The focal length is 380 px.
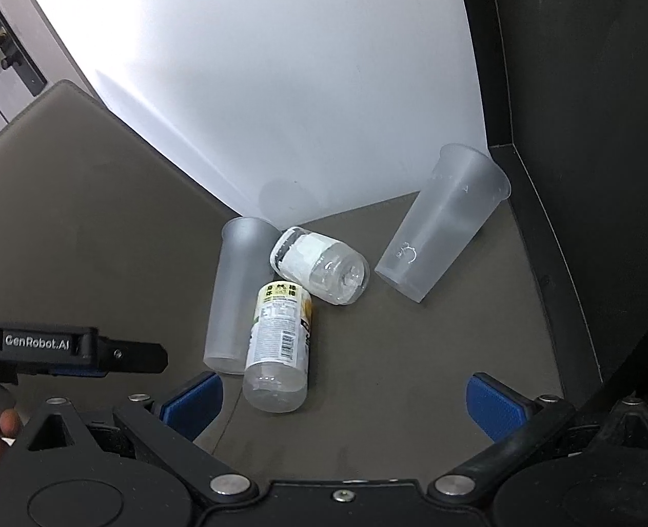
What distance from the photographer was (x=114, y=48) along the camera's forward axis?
0.370m

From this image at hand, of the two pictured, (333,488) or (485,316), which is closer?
(333,488)

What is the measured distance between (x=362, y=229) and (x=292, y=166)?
0.126 m

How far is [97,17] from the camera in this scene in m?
0.337

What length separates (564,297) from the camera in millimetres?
281

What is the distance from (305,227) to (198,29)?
0.969ft

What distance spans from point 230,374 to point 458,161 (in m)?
0.312

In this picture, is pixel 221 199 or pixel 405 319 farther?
pixel 221 199

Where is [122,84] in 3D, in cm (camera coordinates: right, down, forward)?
(-26.4, -23.9, 41.1)

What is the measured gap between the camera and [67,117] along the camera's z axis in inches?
13.10

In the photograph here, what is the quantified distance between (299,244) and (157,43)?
0.976 ft

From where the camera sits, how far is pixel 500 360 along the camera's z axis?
0.921ft

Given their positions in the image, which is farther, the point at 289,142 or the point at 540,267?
the point at 289,142

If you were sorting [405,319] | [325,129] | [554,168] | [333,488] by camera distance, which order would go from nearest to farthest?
[333,488] → [554,168] → [405,319] → [325,129]

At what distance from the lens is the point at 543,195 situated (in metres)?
0.332

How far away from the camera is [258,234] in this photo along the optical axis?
43.1 centimetres

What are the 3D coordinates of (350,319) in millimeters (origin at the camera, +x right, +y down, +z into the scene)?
(27, 57, 383)

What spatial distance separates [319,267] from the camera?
0.352 m

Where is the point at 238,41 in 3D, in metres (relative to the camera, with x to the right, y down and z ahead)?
(-0.094, -0.241, 0.357)

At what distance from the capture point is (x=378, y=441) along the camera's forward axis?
291 mm

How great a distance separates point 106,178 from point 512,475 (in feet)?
1.418

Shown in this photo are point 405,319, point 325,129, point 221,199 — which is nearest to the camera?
point 405,319

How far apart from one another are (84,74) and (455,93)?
0.479m
